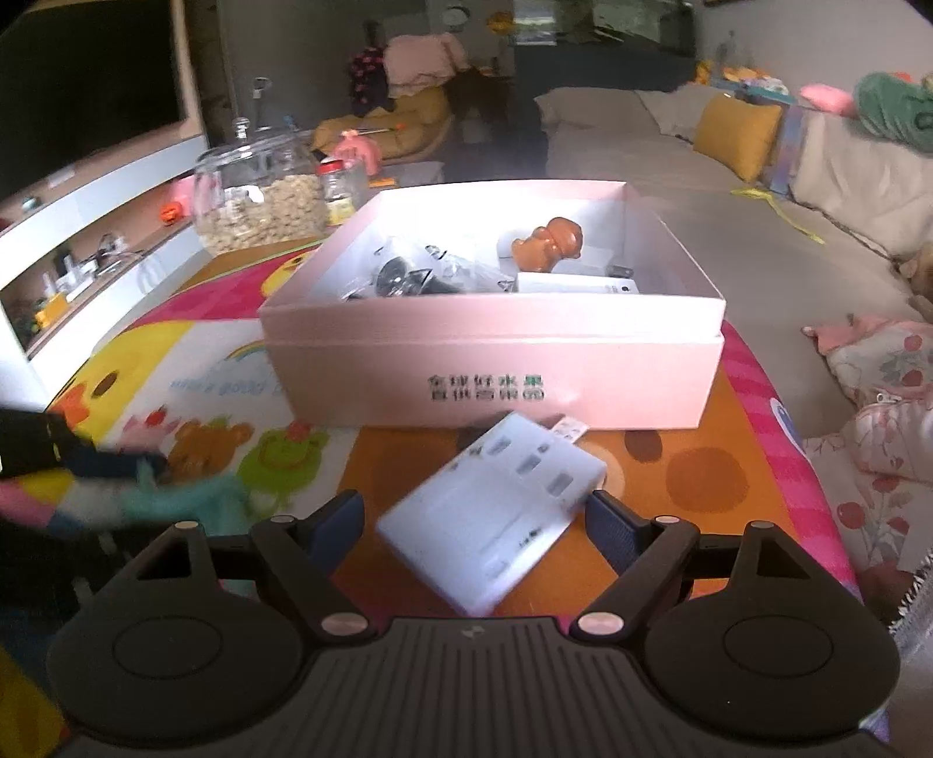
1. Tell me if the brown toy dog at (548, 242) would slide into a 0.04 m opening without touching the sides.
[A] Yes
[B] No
[A] Yes
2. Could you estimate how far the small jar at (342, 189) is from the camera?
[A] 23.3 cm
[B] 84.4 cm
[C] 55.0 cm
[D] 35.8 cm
[B] 84.4 cm
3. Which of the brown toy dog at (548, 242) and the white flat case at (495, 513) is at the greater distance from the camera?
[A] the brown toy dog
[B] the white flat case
[A] the brown toy dog
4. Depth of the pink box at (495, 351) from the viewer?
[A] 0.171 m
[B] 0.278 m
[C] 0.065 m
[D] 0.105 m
[A] 0.171 m
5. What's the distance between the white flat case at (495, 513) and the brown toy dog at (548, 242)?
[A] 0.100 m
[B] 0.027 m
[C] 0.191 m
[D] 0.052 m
[C] 0.191 m
